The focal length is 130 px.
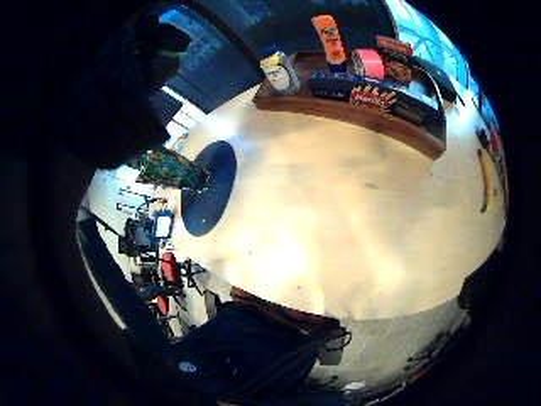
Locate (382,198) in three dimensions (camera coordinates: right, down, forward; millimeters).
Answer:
(168, 21, 161)

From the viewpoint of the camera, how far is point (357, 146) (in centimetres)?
20.0

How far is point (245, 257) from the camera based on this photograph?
0.241 metres

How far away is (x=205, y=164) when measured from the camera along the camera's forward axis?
39.3 cm

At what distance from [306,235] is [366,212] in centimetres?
9.9

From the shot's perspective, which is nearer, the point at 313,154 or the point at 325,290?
the point at 325,290

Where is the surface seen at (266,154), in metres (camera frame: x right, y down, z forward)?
(-0.015, -0.066, 0.280)

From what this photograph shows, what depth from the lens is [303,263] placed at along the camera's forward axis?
18.6 centimetres

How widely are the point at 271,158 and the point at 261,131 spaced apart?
3.55 inches

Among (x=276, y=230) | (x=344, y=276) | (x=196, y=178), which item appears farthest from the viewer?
(x=196, y=178)

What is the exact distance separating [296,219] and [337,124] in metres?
0.195

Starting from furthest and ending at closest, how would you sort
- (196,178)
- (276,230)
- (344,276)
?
(196,178), (276,230), (344,276)

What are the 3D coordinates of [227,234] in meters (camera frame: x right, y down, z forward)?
(-0.106, 0.114, 0.282)

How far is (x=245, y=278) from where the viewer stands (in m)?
0.229

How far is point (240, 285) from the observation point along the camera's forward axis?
22.9cm

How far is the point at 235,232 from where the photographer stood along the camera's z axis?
0.270 m

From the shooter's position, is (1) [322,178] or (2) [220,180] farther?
(2) [220,180]

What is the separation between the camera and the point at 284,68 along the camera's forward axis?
9.03 inches

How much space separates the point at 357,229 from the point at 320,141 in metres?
0.168

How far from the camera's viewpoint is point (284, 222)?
22.0 centimetres

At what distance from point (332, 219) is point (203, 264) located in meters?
0.346

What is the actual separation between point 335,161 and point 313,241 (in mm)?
138
